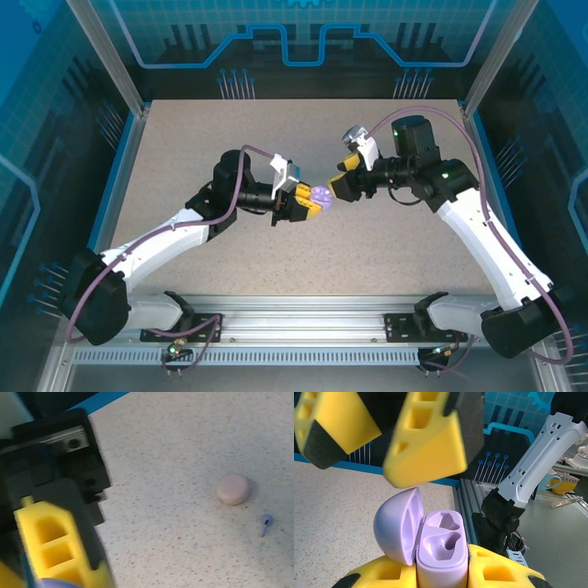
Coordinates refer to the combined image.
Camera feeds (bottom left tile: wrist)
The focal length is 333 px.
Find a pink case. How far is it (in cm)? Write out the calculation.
Location: (234, 489)
Edge pixels: (216, 490), (250, 490)
Apparent size = 250 − 216 = 34 px
Real size ≈ 4.8 cm
Distance from the camera = focal length × real size / apparent size = 333 × 4.8 / 34 = 47.0 cm
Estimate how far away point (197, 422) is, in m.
0.60
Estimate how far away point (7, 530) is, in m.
0.16
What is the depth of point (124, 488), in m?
0.55
